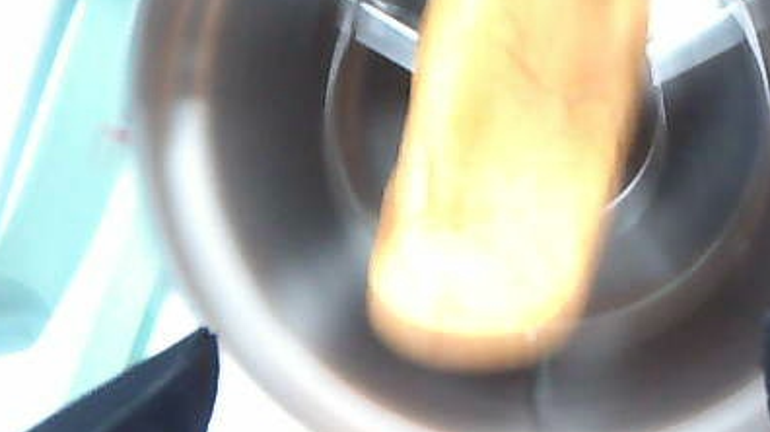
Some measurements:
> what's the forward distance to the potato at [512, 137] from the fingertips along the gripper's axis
2.0 inches.
